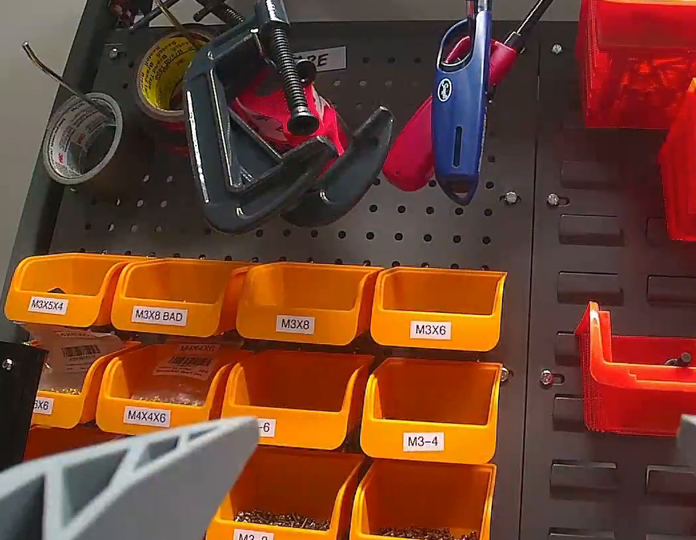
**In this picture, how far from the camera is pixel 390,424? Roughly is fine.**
Looks like 44 cm.

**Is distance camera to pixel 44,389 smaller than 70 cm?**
Yes.

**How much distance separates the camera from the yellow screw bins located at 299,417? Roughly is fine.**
Around 46 cm.

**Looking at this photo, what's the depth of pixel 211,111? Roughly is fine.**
Maybe 49 cm.

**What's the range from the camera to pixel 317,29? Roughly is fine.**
It's 65 cm away.

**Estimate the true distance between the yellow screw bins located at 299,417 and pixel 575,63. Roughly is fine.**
It's about 39 cm.

